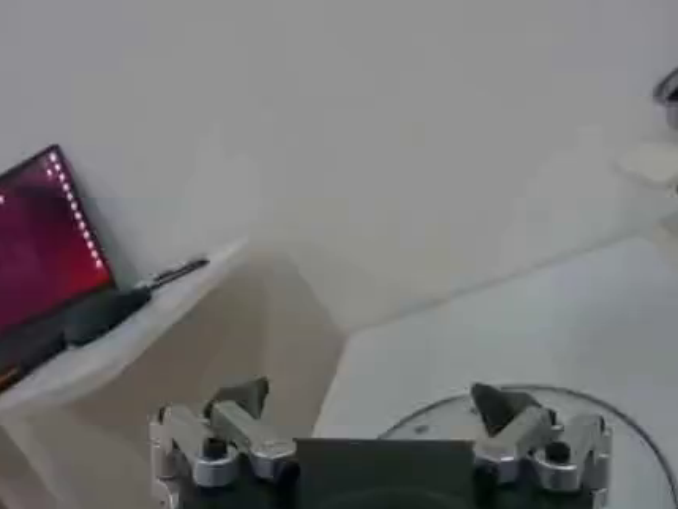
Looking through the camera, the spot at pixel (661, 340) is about 0.472 m away.
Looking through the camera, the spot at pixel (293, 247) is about 0.815 m away.
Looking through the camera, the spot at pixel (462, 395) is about 0.541 m away.
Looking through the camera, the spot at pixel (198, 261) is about 0.761 m away.
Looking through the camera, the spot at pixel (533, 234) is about 0.713 m away.
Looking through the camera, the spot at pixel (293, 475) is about 0.122 m away.
